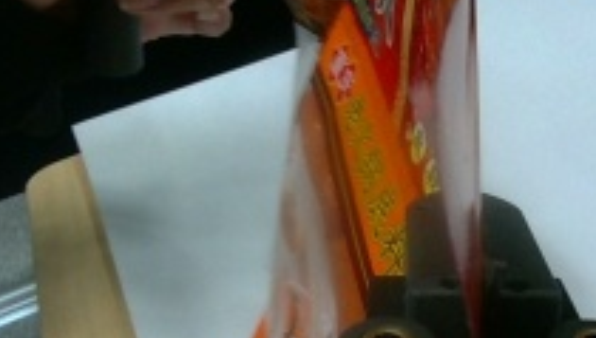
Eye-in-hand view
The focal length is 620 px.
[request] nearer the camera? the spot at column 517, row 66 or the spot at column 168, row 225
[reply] The spot at column 168, row 225
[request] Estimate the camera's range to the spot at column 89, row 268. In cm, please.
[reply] Approx. 43.1 centimetres
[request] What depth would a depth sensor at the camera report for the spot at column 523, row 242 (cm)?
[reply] Approx. 8.7 centimetres
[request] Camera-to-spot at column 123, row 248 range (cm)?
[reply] Approx. 41.5 centimetres
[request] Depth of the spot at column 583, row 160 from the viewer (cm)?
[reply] Approx. 37.8 centimetres
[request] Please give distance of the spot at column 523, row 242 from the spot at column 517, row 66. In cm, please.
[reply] Approx. 43.5 centimetres
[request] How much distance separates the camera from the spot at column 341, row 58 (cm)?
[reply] Approx. 17.8 centimetres
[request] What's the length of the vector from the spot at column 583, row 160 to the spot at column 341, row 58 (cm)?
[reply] Approx. 26.5 centimetres
